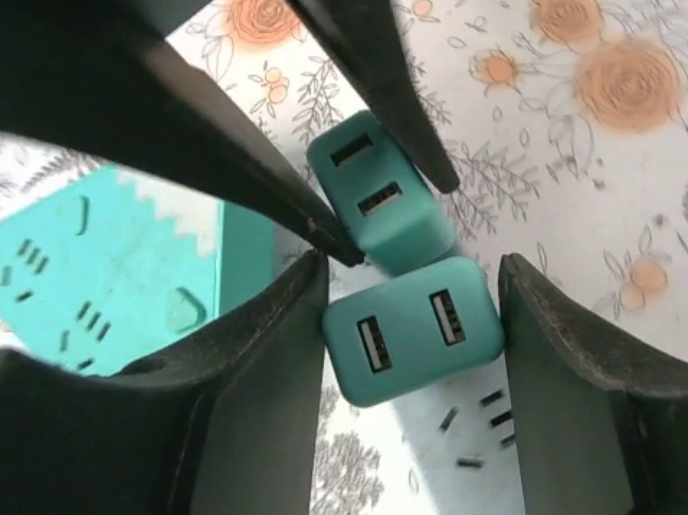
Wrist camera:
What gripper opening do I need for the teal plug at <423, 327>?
2.4 cm
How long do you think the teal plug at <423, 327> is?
3.8 cm
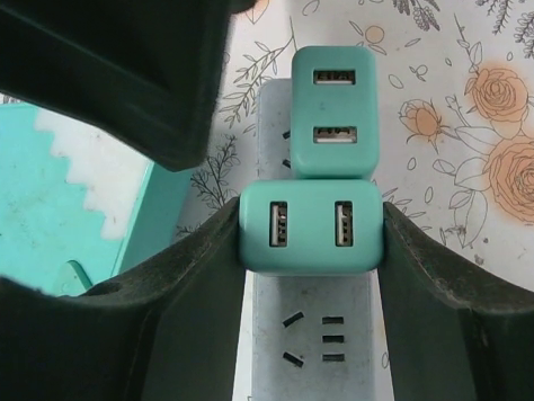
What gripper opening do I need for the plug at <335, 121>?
2.5 cm
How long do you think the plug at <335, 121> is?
4.0 cm
